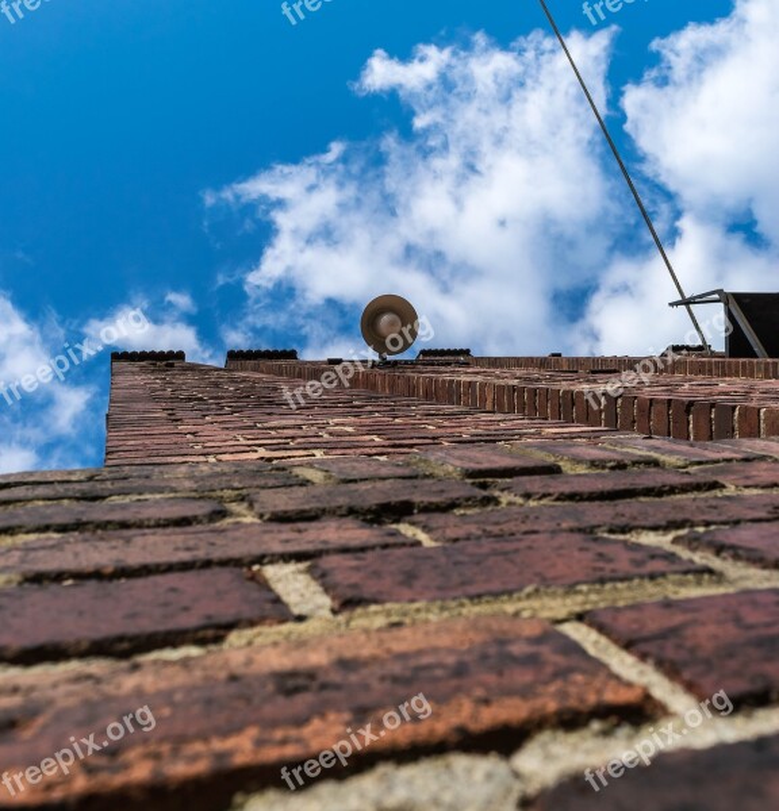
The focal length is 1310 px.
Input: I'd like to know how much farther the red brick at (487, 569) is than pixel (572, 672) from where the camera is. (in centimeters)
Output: 12.2 centimetres
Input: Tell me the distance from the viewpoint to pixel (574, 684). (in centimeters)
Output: 56.0 centimetres
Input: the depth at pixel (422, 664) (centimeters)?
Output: 57.6 centimetres
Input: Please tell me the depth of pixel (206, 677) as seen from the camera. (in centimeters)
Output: 56.9 centimetres
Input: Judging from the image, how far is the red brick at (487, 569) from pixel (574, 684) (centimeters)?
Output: 13.8 centimetres
